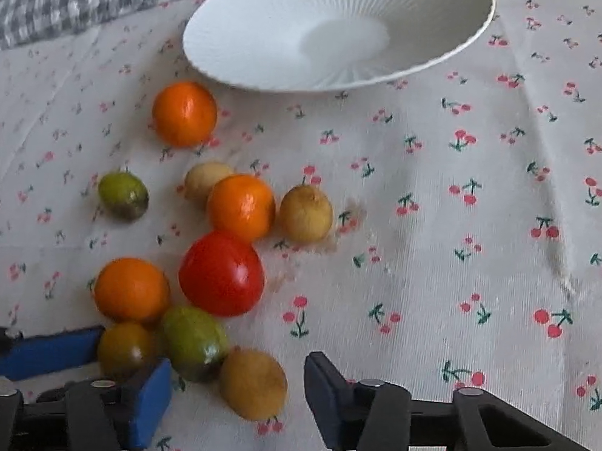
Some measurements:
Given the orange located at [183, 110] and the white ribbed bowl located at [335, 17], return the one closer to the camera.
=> the orange
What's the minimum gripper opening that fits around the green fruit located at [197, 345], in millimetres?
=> 27 mm
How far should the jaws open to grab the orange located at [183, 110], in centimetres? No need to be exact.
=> 4 cm
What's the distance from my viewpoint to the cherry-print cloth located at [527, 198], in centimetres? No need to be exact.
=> 19 cm
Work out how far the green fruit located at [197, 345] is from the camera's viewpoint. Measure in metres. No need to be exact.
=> 0.18 m
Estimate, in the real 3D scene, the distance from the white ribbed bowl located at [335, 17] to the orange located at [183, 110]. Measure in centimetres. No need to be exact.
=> 15 cm
